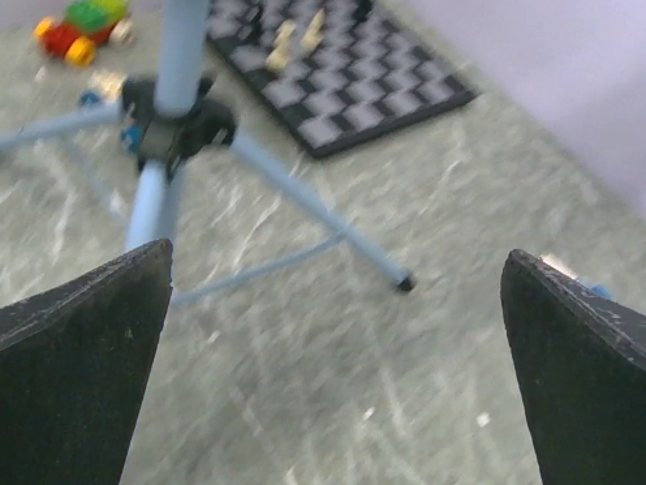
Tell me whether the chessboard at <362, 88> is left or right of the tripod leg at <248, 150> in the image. Right
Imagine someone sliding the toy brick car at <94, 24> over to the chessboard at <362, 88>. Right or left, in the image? Right
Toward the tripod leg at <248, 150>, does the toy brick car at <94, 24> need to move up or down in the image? Down
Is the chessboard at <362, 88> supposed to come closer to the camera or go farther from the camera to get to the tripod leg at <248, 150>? Closer
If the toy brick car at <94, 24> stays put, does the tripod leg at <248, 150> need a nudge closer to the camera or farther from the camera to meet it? Farther
